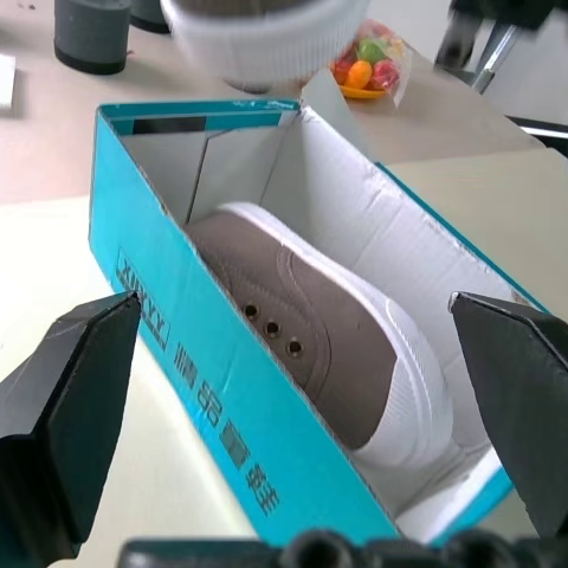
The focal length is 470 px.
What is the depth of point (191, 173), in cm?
24.3
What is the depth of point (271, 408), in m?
0.147
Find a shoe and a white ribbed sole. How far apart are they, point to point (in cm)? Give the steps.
Shoe: at (362, 363), depth ≈ 18.2 cm
White ribbed sole: at (413, 434), depth ≈ 16.8 cm
Gap in the image plane ≈ 2.8 cm
Depth gap = 18.2 − 16.8 = 1.4 cm
Distance = √(gap in the image plane² + depth gap²) = √(2.8² + 1.4²) = 3.1 cm
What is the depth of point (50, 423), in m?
0.061
